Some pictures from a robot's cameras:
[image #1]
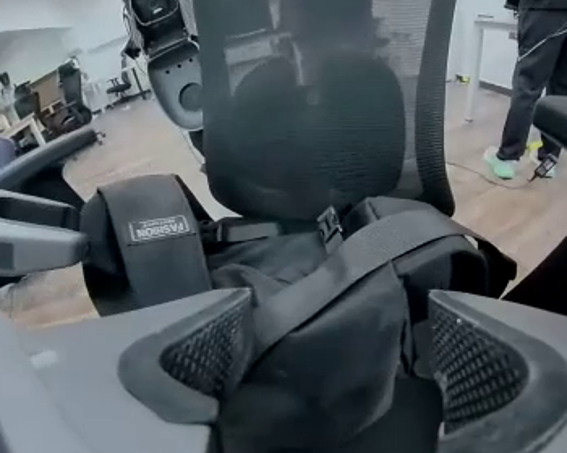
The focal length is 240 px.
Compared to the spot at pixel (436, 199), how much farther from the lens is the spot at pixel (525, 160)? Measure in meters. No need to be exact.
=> ~0.62 m
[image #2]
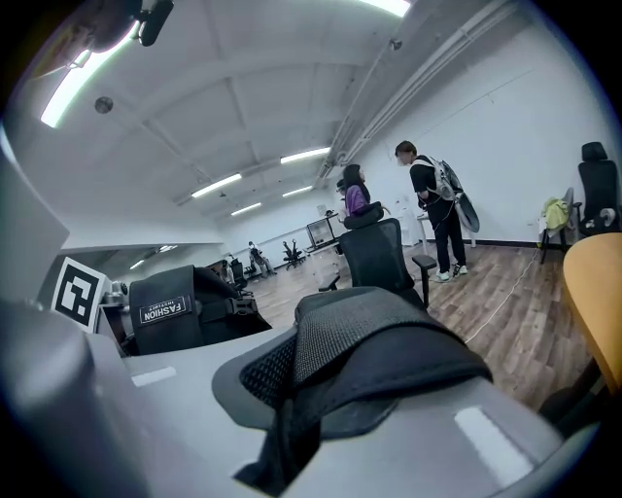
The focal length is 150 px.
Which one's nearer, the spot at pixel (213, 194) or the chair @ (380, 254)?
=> The chair @ (380, 254)
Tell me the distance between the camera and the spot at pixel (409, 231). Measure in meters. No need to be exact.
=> ~3.08 m
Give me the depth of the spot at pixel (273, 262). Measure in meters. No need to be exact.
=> ~5.91 m
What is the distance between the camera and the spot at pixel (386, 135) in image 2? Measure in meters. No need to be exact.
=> ~2.79 m
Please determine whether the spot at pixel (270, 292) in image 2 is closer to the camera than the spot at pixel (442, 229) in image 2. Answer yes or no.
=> No
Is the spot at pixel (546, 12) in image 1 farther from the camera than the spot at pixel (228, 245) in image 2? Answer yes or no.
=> No
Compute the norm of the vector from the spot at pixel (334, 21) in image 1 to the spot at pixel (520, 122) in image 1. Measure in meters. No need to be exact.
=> ~1.08 m
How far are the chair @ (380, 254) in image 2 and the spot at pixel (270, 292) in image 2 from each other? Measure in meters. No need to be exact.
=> ~3.21 m
